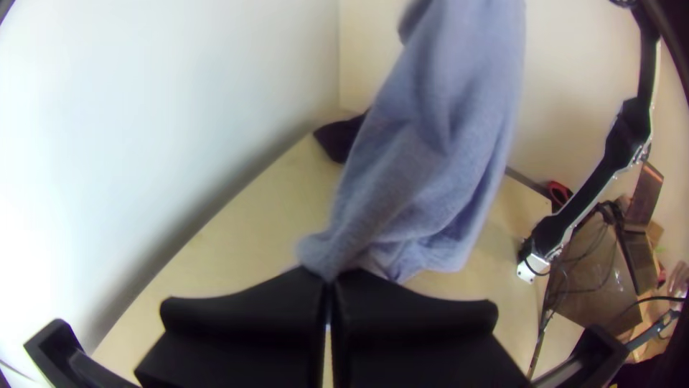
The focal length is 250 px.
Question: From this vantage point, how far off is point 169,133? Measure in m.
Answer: Roughly 0.505 m

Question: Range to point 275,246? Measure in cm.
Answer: Roughly 48.1 cm

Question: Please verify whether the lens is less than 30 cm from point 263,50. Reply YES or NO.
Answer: NO

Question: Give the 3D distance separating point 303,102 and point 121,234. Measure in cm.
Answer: Roughly 78.7 cm

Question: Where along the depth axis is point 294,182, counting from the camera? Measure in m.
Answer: Roughly 0.591 m

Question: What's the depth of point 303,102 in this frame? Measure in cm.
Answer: Roughly 92.4 cm

